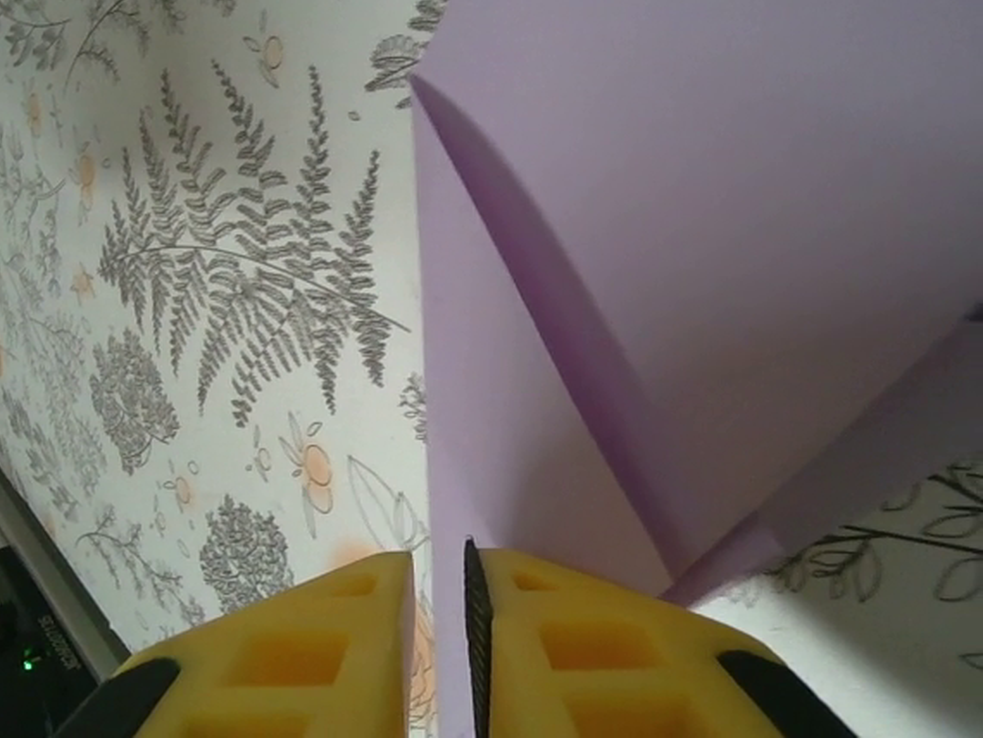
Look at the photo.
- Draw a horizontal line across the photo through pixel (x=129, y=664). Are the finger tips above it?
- Yes
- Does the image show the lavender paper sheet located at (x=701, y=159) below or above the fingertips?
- Above
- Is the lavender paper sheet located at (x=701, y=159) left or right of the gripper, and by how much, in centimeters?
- Right by 3.6 cm
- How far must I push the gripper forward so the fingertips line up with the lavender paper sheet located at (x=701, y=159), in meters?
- Approximately 0.024 m
